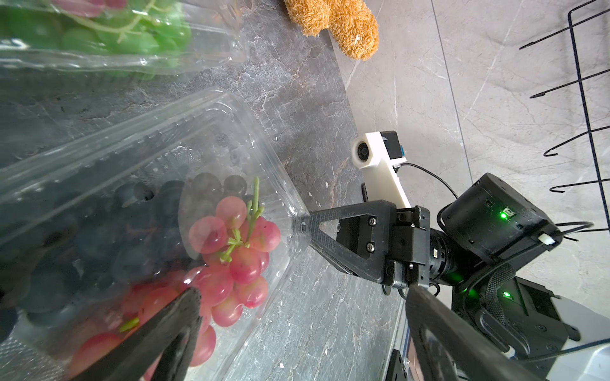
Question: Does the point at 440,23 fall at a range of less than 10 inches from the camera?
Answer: nope

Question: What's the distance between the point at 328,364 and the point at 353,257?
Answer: about 7.3 inches

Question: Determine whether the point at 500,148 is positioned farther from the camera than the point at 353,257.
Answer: yep

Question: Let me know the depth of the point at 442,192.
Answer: about 19.0 inches

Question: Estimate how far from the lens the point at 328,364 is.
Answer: about 10.4 inches

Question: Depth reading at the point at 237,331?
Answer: about 7.1 inches

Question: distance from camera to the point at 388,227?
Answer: about 6.8 inches

